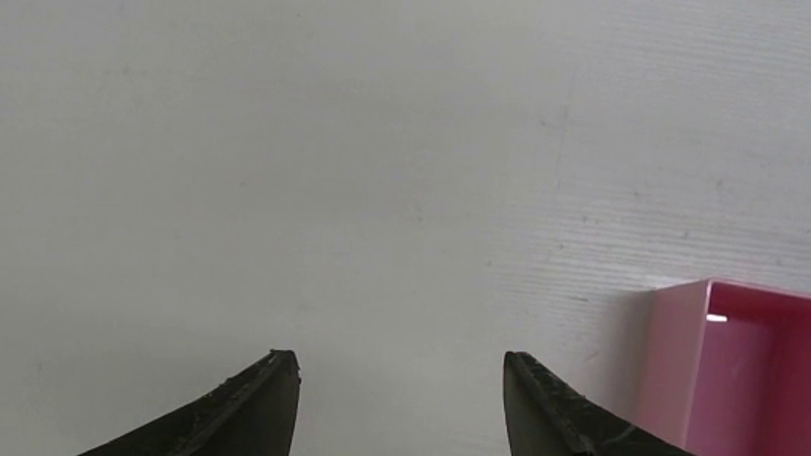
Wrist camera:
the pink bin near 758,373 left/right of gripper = right
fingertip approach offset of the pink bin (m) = 0.09
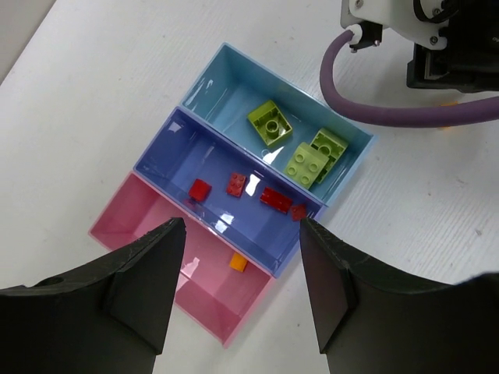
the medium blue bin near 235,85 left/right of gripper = left
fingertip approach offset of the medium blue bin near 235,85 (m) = 0.23
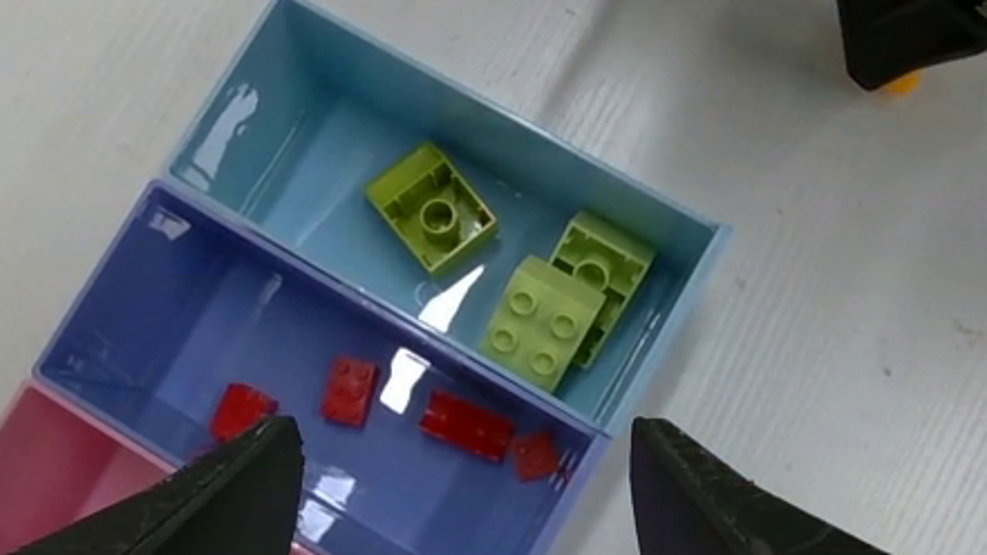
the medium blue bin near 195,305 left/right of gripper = left
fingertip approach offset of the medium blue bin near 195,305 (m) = 0.14
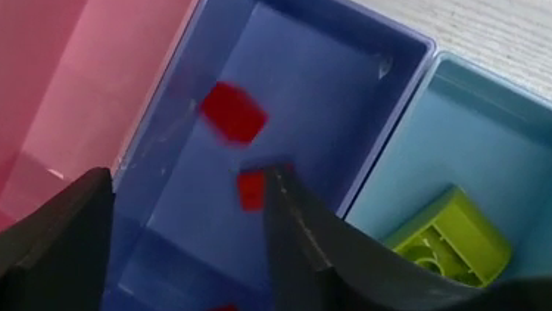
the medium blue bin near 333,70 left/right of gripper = right
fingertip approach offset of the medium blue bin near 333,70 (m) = 0.09
